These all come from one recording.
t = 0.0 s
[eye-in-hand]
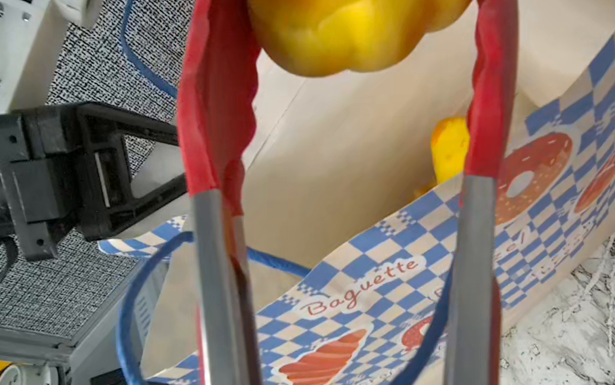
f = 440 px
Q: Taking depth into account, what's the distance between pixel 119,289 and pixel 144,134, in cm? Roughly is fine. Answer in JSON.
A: {"estimate_cm": 56}
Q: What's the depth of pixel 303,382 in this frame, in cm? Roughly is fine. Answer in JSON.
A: {"estimate_cm": 24}
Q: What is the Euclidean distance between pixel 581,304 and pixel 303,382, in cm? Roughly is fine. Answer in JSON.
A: {"estimate_cm": 25}
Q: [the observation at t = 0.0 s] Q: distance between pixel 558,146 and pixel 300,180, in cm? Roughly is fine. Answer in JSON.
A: {"estimate_cm": 17}
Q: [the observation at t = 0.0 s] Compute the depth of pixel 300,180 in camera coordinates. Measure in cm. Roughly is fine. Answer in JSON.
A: {"estimate_cm": 30}
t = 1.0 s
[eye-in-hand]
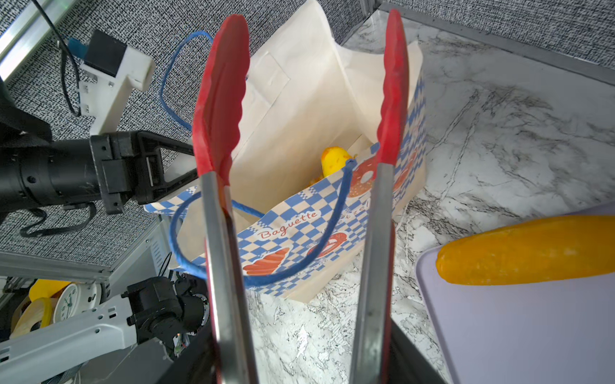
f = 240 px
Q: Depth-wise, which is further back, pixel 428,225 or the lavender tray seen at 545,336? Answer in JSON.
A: {"estimate": "pixel 428,225"}
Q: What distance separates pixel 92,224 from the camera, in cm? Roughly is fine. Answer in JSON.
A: {"estimate_cm": 58}
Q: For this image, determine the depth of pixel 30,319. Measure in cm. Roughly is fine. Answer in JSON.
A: {"estimate_cm": 64}
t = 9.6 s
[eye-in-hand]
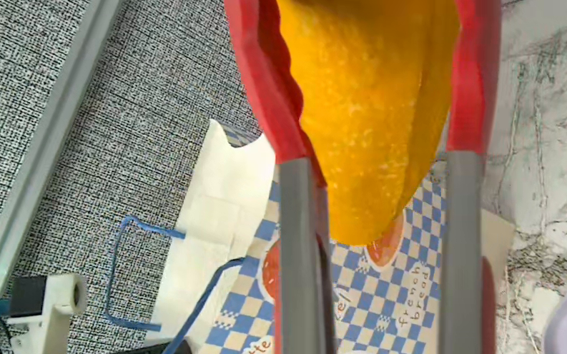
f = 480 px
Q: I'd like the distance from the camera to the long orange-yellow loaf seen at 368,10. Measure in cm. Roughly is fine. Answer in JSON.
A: {"estimate_cm": 11}
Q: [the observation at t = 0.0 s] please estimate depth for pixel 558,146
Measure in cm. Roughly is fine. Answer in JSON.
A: {"estimate_cm": 16}
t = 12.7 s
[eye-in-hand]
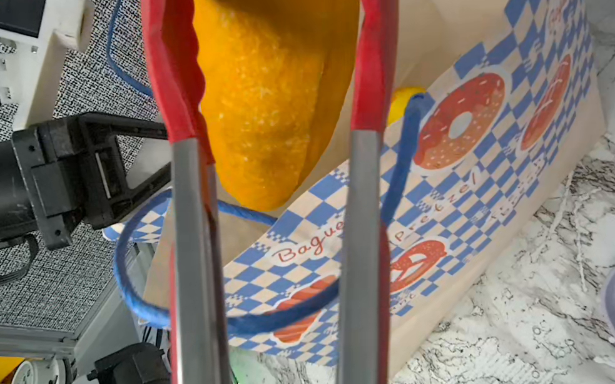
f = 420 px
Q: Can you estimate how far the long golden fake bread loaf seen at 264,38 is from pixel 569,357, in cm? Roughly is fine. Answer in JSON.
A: {"estimate_cm": 34}
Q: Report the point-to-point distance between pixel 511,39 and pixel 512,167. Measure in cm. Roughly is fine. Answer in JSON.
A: {"estimate_cm": 9}
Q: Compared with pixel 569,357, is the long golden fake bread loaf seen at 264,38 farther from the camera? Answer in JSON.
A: {"estimate": false}
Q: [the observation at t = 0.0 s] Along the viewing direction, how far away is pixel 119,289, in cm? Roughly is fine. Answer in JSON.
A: {"estimate_cm": 75}
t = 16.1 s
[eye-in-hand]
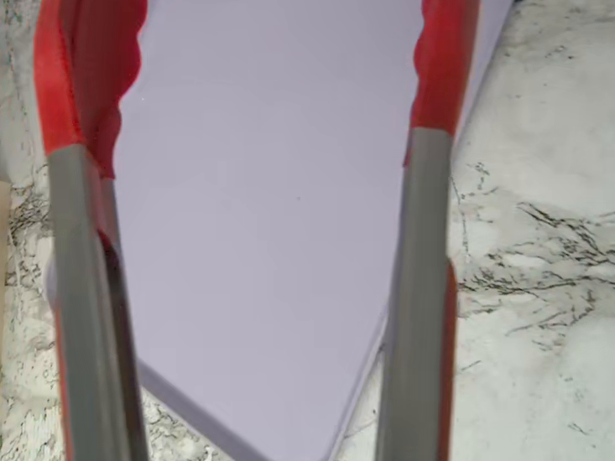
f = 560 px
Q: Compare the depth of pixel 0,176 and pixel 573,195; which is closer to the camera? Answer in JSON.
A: {"estimate": "pixel 573,195"}
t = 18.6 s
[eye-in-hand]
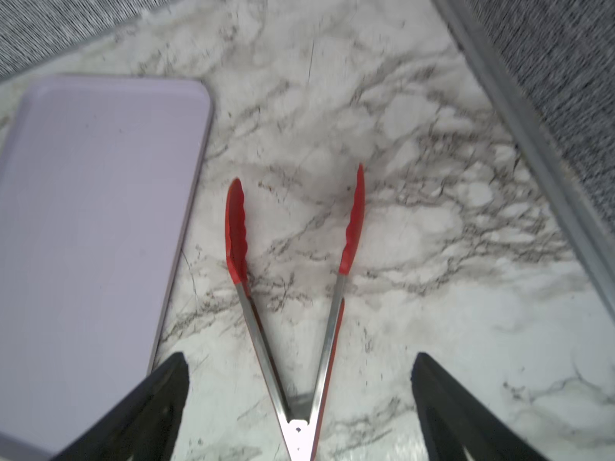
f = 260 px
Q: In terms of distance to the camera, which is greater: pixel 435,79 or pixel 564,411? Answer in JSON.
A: {"estimate": "pixel 435,79"}
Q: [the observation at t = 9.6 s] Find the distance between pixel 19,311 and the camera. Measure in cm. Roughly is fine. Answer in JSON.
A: {"estimate_cm": 44}
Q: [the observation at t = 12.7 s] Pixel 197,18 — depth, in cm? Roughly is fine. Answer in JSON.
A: {"estimate_cm": 12}
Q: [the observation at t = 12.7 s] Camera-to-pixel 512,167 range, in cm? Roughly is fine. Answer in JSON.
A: {"estimate_cm": 24}
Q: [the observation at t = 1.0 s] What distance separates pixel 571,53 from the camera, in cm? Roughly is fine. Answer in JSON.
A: {"estimate_cm": 40}
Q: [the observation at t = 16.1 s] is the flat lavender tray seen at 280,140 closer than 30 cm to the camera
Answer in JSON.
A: {"estimate": false}
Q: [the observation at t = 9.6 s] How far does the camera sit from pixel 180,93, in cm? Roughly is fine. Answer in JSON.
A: {"estimate_cm": 78}
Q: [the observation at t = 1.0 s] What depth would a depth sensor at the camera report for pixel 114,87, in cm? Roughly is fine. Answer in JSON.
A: {"estimate_cm": 21}
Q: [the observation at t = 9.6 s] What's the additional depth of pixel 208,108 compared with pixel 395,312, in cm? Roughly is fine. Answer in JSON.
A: {"estimate_cm": 43}
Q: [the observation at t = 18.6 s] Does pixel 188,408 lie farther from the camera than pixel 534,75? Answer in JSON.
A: {"estimate": false}
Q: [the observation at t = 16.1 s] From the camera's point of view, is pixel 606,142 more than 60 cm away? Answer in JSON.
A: {"estimate": false}
